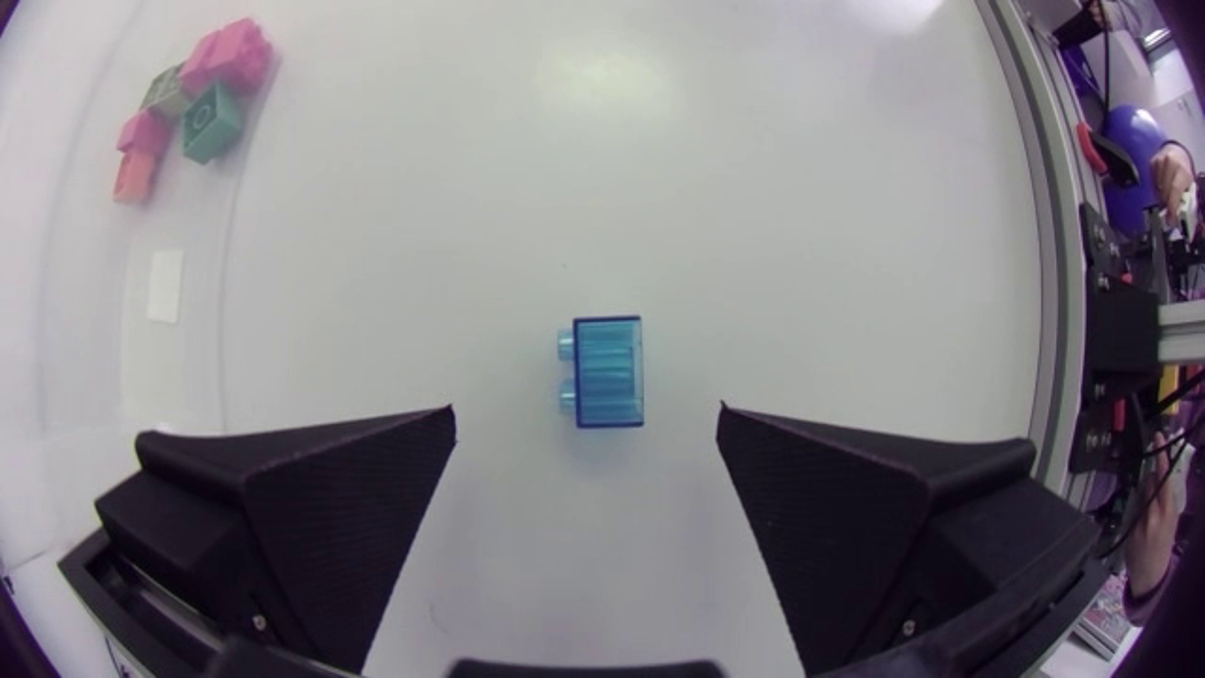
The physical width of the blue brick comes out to 1.9 cm.
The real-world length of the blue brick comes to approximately 3.0 cm.
